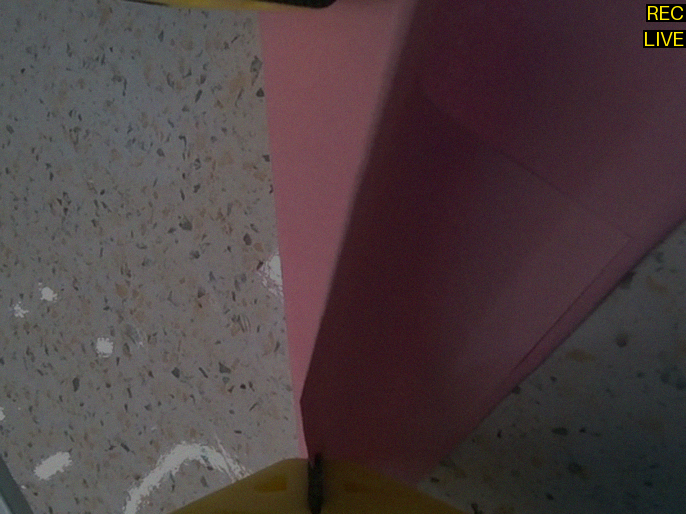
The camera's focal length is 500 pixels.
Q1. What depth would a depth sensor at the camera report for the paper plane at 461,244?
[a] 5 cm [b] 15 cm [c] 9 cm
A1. c

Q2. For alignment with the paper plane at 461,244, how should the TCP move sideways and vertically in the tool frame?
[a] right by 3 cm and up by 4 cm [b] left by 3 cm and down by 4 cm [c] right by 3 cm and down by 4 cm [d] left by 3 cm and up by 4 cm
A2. a

